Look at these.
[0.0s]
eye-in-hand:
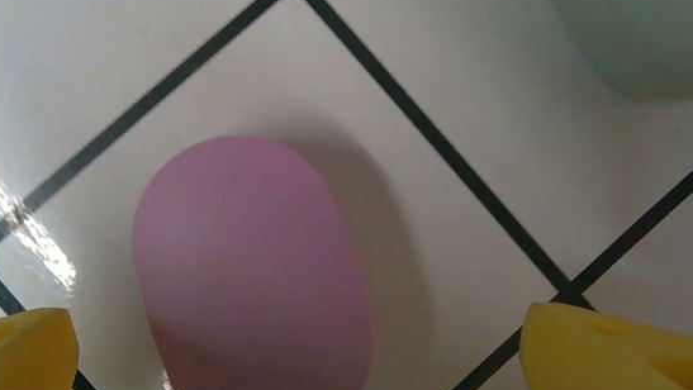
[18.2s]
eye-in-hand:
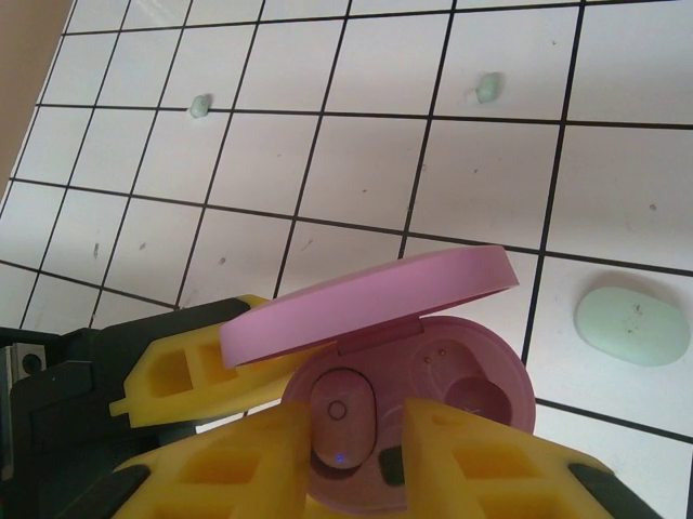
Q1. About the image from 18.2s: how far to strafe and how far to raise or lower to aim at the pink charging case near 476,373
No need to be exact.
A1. 1 inch right, 0 inches up.

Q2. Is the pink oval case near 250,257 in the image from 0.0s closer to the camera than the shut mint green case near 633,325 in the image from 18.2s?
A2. Yep.

